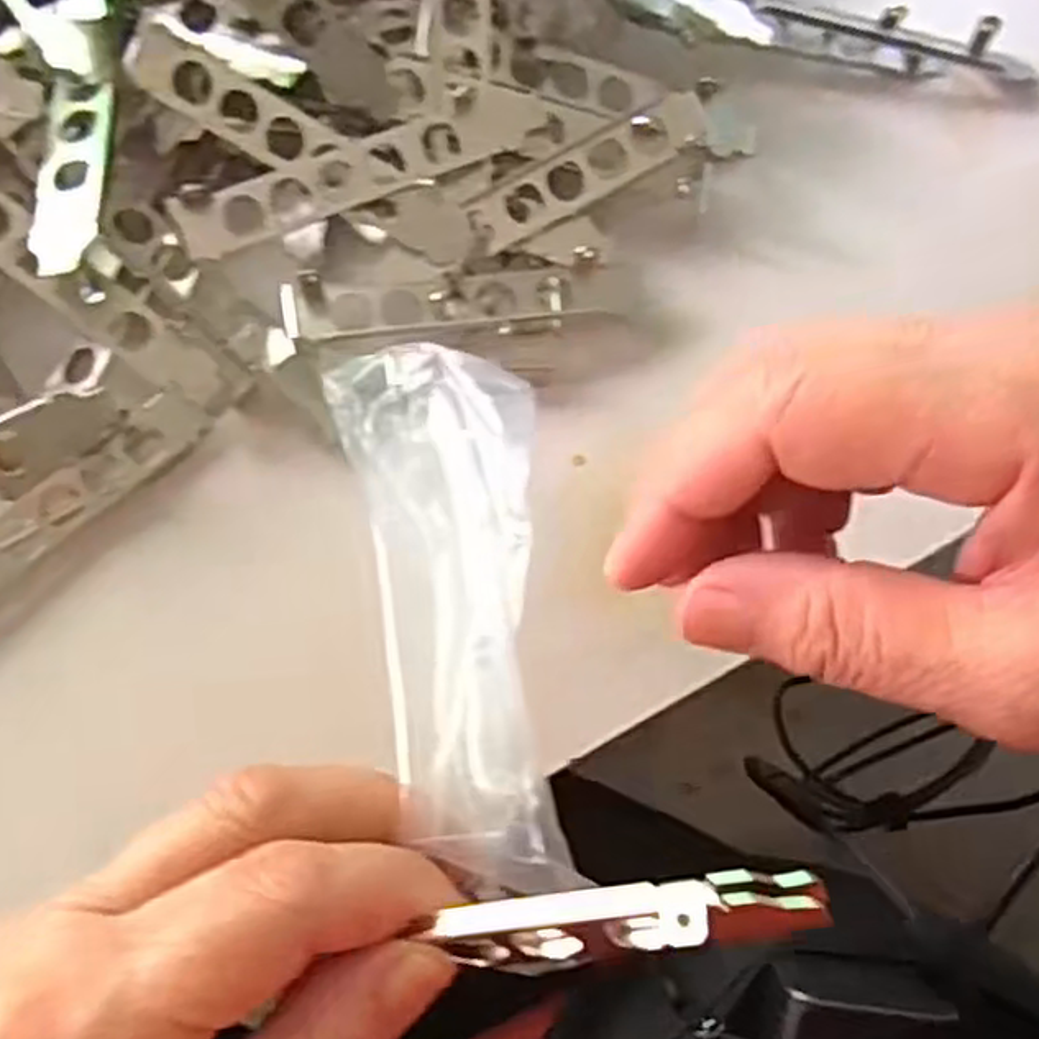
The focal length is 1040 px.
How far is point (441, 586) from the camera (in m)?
0.25
